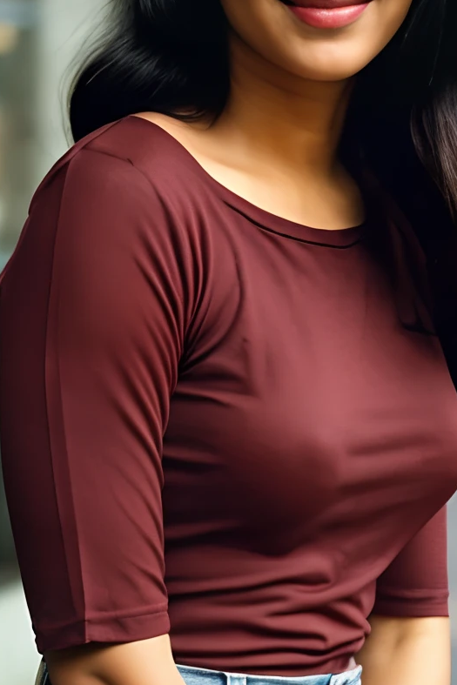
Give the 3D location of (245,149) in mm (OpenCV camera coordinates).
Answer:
(15, -173, 1468)

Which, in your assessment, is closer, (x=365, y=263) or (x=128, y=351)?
(x=128, y=351)

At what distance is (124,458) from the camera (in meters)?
1.26

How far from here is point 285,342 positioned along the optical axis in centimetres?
136

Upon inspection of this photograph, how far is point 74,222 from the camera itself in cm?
127

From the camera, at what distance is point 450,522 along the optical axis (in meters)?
9.00

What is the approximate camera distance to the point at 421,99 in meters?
1.56

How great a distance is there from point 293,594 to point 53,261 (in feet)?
1.18

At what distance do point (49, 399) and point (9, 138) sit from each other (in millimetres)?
4042

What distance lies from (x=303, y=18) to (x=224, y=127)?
125 millimetres

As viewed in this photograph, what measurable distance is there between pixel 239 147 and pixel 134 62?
0.13 m

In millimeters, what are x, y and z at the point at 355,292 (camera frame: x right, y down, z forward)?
(114, -44, 1467)

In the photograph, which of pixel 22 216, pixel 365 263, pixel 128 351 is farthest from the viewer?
pixel 22 216

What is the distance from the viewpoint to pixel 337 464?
1.37m

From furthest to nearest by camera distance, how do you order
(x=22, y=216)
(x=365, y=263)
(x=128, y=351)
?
1. (x=22, y=216)
2. (x=365, y=263)
3. (x=128, y=351)

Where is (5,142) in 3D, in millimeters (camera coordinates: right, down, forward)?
(-707, -635, 5187)

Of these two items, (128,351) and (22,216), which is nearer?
(128,351)

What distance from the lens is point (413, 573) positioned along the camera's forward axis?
161 centimetres

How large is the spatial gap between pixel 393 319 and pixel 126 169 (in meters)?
0.32

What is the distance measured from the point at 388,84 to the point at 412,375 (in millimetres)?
286

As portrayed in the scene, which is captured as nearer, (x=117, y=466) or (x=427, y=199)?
(x=117, y=466)

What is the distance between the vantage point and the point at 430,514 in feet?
5.07

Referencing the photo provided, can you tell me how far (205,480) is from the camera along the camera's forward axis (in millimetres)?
1324
